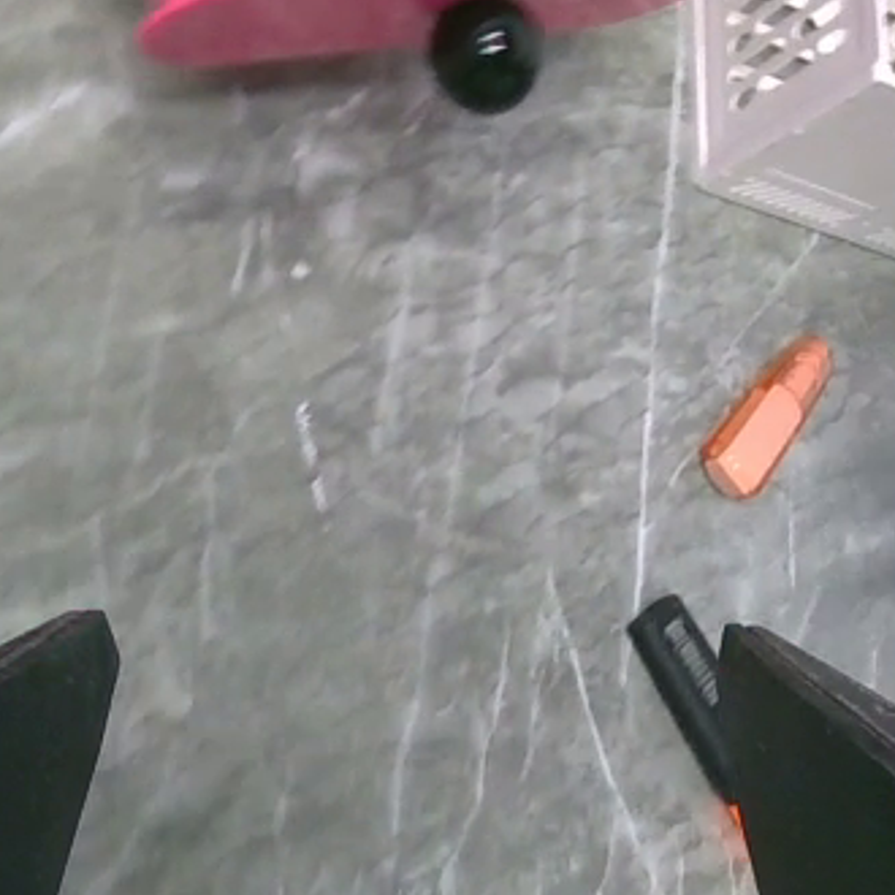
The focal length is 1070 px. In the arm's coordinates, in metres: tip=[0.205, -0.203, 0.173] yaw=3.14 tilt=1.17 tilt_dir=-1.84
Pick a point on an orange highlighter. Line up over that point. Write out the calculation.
Orange highlighter: pixel (744, 448)
Going straight down, the gripper lands at: (122, 690)
Offset right in the image: about 0.216 m
Offset up in the image: about 0.096 m
Image right, in the arm's axes = (cos(yaw), sin(yaw)) = (cos(3.14), sin(3.14)) = (-1.000, 0.002)
Image up, in the arm's axes = (-sin(yaw), cos(yaw)) = (-0.002, -1.000)
Move = offset right * image right + offset up * image up = 0.216 * (-1.000, 0.002) + 0.096 * (-0.002, -1.000) = (-0.216, -0.096) m
Target = tip + move = (0.205, -0.203) + (-0.216, -0.096) = (-0.011, -0.299) m
Distance to move = sqrt((-0.216)^2 + (-0.096)^2) = 0.236 m
Lined up before the move (within 0.02 m)? 0.236 >= 0.02, so no
